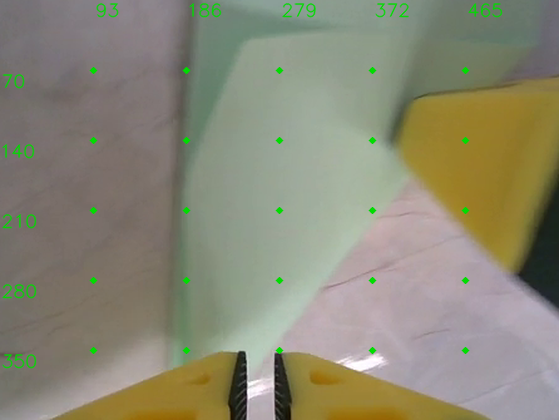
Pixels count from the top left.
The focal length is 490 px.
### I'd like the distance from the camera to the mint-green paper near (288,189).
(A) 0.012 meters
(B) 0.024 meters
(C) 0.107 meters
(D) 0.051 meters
(C)

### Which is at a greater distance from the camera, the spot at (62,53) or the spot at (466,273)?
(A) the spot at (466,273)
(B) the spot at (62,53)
(A)

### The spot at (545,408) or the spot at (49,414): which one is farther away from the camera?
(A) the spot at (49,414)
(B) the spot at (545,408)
(B)

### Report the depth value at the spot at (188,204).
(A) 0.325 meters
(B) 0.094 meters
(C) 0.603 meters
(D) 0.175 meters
(B)

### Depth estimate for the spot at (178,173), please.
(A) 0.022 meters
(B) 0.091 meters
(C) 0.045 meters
(B)

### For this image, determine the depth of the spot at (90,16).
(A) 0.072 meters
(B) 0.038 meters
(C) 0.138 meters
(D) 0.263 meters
(A)

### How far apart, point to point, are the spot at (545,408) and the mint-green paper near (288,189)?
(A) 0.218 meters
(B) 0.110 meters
(A)

